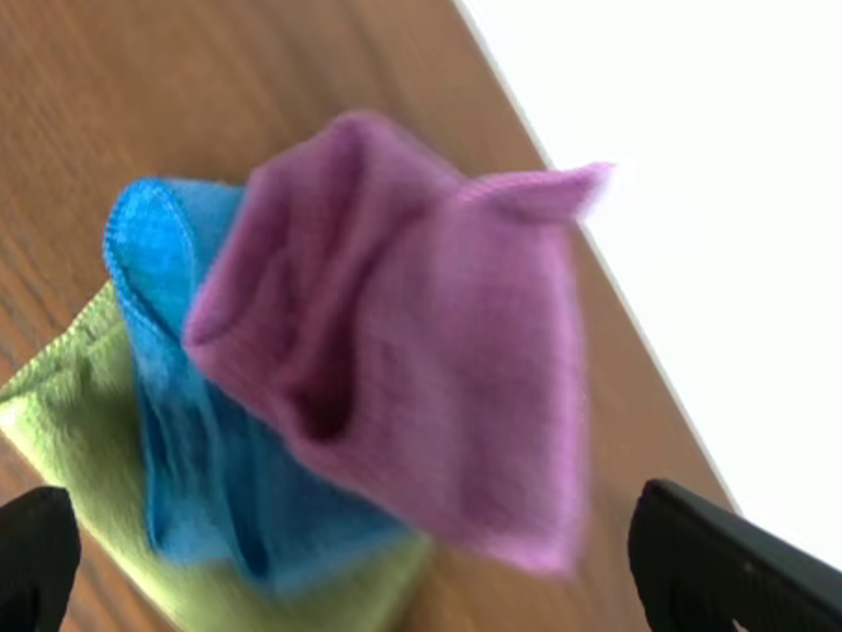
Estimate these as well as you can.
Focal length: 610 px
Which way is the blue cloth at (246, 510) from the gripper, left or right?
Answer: left
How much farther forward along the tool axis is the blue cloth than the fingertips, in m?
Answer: 0.056 meters
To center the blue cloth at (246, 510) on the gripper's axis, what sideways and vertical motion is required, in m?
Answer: 0.027 meters left, 0.057 meters down
